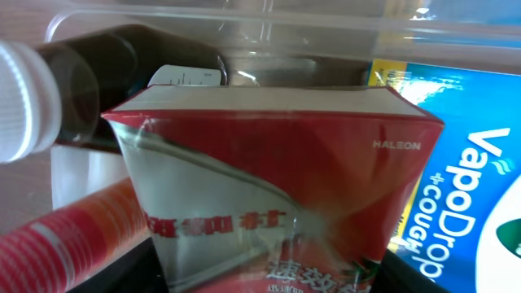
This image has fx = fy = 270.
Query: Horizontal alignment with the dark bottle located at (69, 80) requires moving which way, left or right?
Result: Relative to the gripper, the dark bottle located at (69, 80) is on the left.
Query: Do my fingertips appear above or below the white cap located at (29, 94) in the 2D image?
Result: The fingertips appear below the white cap located at (29, 94) in the 2D image.
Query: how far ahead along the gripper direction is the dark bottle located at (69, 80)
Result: To be level with the dark bottle located at (69, 80), the gripper must still advance 0.6 cm.
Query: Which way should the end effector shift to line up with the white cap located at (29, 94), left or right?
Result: With respect to the fingers, the white cap located at (29, 94) is located on the left.
